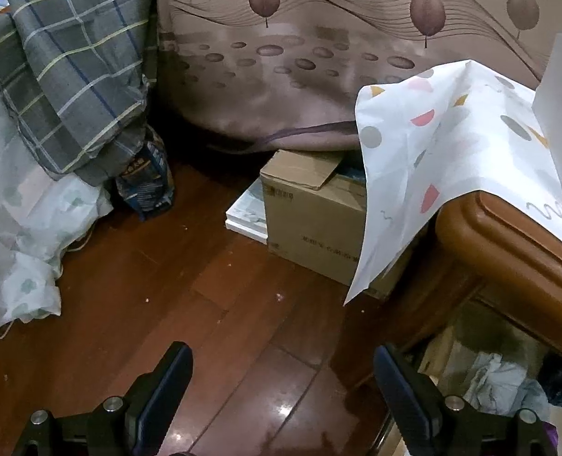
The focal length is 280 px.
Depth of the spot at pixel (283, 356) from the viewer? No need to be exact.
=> Somewhere near 52 centimeters.
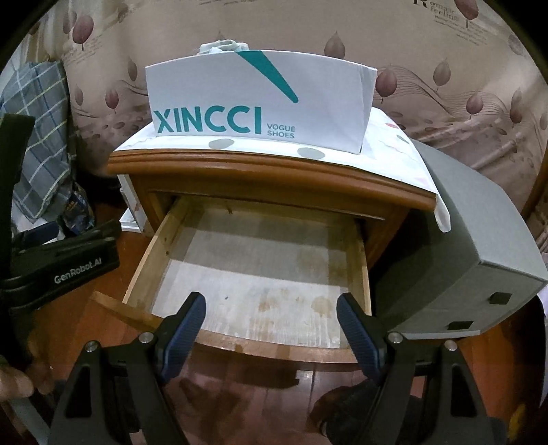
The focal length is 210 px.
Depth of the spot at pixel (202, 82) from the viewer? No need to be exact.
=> Somewhere near 19 centimeters.
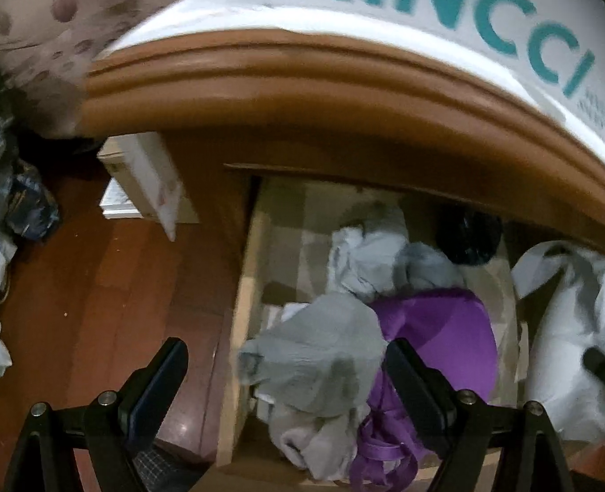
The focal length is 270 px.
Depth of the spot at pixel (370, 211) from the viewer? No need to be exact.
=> Somewhere near 28 centimeters.
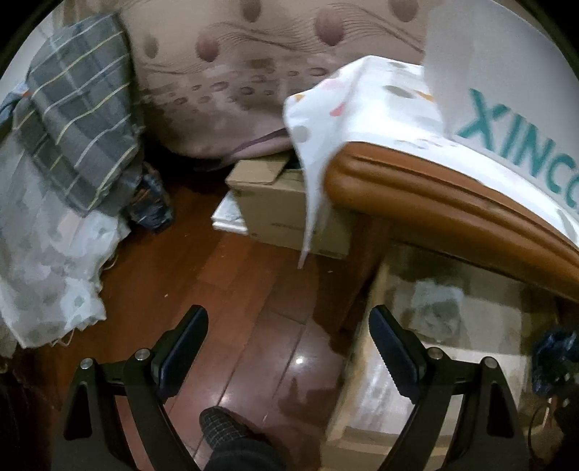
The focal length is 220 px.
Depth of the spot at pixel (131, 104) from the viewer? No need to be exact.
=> Somewhere near 52 centimeters.
